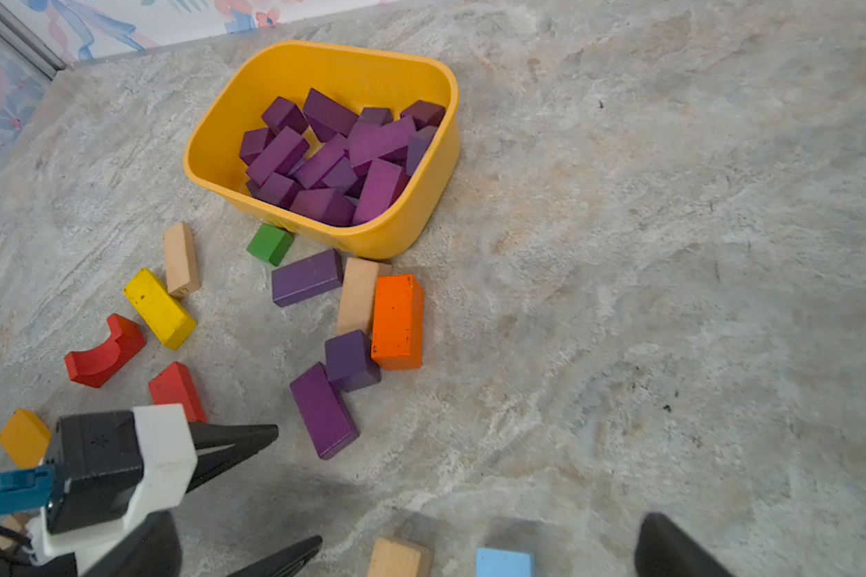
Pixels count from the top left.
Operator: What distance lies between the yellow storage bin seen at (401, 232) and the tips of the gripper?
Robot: My estimate: 29.1cm.
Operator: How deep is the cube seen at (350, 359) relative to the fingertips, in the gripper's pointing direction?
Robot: About 22.5cm, forward only.
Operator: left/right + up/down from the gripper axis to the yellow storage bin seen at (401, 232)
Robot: Go 1.6cm to the left and 5.3cm down.
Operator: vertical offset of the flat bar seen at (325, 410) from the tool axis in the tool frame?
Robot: Shift 16.1cm down.
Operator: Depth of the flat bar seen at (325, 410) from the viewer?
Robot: 35.9cm or so.
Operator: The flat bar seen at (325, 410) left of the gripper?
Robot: Yes.
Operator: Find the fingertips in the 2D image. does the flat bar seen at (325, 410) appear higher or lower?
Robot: The flat bar seen at (325, 410) is higher in the 2D image.
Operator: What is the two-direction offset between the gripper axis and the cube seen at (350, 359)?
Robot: It's 5.3cm to the left and 12.4cm down.
